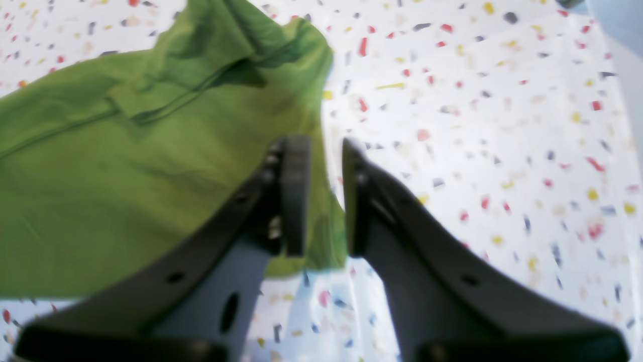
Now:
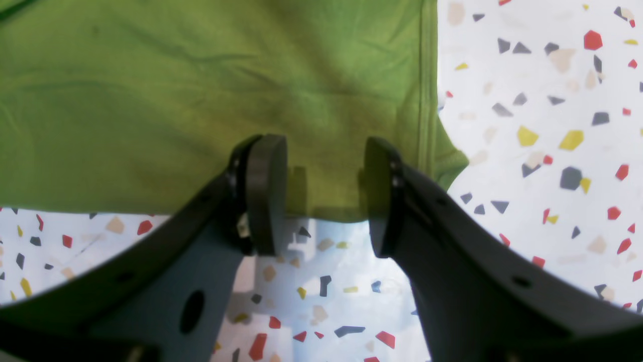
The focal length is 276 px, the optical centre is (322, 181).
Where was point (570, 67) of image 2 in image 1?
[411, 154]
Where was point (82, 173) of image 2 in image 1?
[86, 265]
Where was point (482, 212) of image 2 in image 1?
hidden
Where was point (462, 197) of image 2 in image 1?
hidden
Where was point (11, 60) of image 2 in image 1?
[37, 189]
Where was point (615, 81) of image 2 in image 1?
[442, 157]
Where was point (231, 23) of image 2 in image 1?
[194, 151]
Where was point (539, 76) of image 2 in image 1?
[393, 161]
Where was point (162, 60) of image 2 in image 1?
[147, 179]
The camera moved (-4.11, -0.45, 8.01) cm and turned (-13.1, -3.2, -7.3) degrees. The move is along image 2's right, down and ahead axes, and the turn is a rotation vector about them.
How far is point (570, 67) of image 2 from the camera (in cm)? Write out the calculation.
Match in image 1: (411, 154)
Lens distortion: small
Without the rotation = (411, 154) rotated by (13.1, 3.2, 7.3) degrees = (440, 100)
Disparity in x = 440 − 570 = -130 px
Pixels from centre = 440 − 322 = 118 px
Depth = (focal length × move right − pixels from centre × move ahead) ÷ disparity = (276 × (-4.11) − 118 × 8.01) ÷ (-130) = (-1134.36 − 945.18) ÷ (-130) = -2079.54 ÷ (-130) = 16.0 cm
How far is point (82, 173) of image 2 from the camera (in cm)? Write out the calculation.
Match in image 1: (86, 265)
Lens distortion: small
Without the rotation = (86, 265) rotated by (13.1, 3.2, 7.3) degrees = (114, 170)
Disparity in x = 114 − 82 = 32 px
Pixels from centre = 114 − 322 = -208 px
Depth = (focal length × move right − pixels from centre × move ahead) ÷ disparity = (276 × (-4.11) − (-208) × 8.01) ÷ 32 = (-1134.36 − (-1666.08)) ÷ 32 = 531.72 ÷ 32 = 16.6 cm
